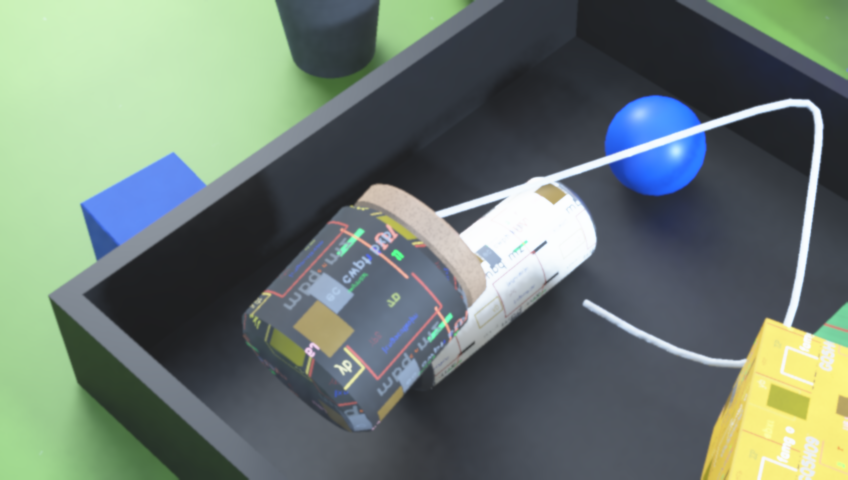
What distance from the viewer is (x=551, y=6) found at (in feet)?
3.13

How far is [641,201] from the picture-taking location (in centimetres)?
90.0

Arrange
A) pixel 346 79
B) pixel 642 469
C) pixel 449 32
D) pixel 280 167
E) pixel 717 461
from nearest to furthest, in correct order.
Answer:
pixel 717 461
pixel 642 469
pixel 280 167
pixel 449 32
pixel 346 79

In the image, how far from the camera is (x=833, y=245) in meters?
0.87

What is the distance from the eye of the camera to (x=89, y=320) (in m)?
0.76

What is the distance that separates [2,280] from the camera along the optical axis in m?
0.88

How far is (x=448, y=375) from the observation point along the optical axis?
822 millimetres

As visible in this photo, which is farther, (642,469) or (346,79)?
(346,79)

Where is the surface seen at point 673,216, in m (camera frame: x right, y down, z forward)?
(0.143, -0.014, 0.891)

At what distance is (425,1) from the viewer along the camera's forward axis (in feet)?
3.37

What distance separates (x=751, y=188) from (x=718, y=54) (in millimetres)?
81

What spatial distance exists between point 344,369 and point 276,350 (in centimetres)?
3.4

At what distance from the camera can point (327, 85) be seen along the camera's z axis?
97.6 cm

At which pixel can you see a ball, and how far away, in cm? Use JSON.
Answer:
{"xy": [660, 160], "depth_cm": 86.2}

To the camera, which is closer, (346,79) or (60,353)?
(60,353)

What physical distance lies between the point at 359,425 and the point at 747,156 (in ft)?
1.09

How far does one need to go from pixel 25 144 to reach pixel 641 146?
37.9 centimetres

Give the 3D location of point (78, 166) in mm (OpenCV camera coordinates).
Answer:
(-208, -44, 935)
